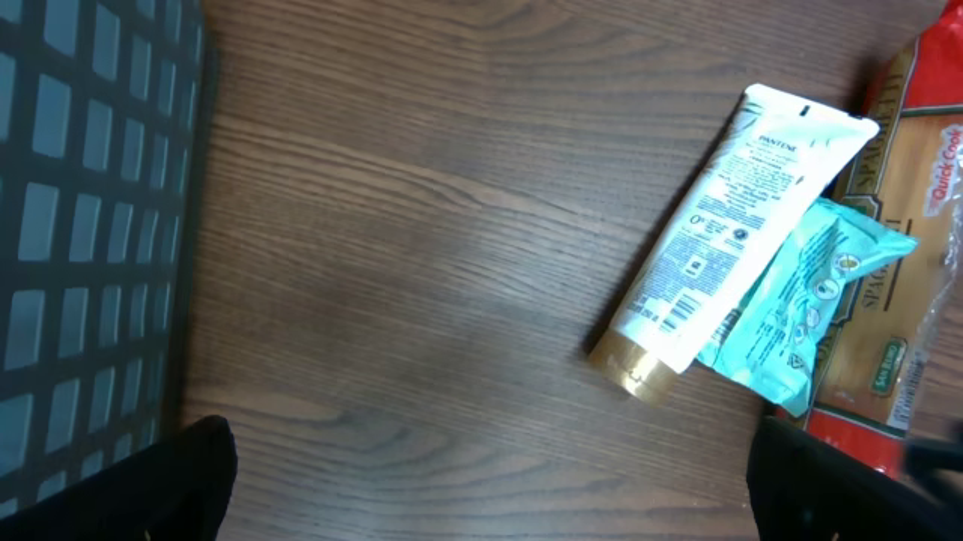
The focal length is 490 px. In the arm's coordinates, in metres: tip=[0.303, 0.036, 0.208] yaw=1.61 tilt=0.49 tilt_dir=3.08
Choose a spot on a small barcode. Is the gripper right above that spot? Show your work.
Small barcode: at (686, 305)
Going straight down, the gripper lands at: (464, 335)
Error right in the picture ≈ 0.123 m
Error up in the picture ≈ 0.021 m
Picture right, in the arm's axes = (cos(yaw), sin(yaw)) = (cos(1.61), sin(1.61)) = (-0.039, 0.999)
Picture up, in the arm's axes = (-sin(yaw), cos(yaw)) = (-0.999, -0.039)
Move = error right × picture right + error up × picture up = 0.123 × (-0.039, 0.999) + 0.021 × (-0.999, -0.039) = (-0.026, 0.122) m
New position = tip + move = (0.303, 0.036) + (-0.026, 0.122) = (0.277, 0.158) m
Distance to move = √((-0.026)² + 0.122²) = 0.125 m
Lined up (within 0.02 m)? 0.125 ≥ 0.02, so no
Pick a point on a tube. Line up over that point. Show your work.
Tube: at (793, 140)
Going straight down, the gripper lands at: (464, 335)
Error right in the picture ≈ 0.194 m
Error up in the picture ≈ 0.119 m
Picture right, in the arm's axes = (cos(yaw), sin(yaw)) = (cos(1.61), sin(1.61)) = (-0.039, 0.999)
Picture up, in the arm's axes = (-sin(yaw), cos(yaw)) = (-0.999, -0.039)
Move = error right × picture right + error up × picture up = 0.194 × (-0.039, 0.999) + 0.119 × (-0.999, -0.039) = (-0.126, 0.189) m
New position = tip + move = (0.303, 0.036) + (-0.126, 0.189) = (0.177, 0.225) m
Distance to move = √((-0.126)² + 0.189²) = 0.227 m
Lined up already (within 0.02 m)? 0.227 ≥ 0.02, so no
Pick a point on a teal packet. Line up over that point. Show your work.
Teal packet: at (840, 245)
Going straight down, the gripper lands at: (464, 335)
Error right in the picture ≈ 0.214 m
Error up in the picture ≈ 0.056 m
Picture right, in the arm's axes = (cos(yaw), sin(yaw)) = (cos(1.61), sin(1.61)) = (-0.039, 0.999)
Picture up, in the arm's axes = (-sin(yaw), cos(yaw)) = (-0.999, -0.039)
Move = error right × picture right + error up × picture up = 0.214 × (-0.039, 0.999) + 0.056 × (-0.999, -0.039) = (-0.064, 0.212) m
New position = tip + move = (0.303, 0.036) + (-0.064, 0.212) = (0.239, 0.248) m
Distance to move = √((-0.064)² + 0.212²) = 0.221 m
Lined up already (within 0.02 m)? 0.221 ≥ 0.02, so no
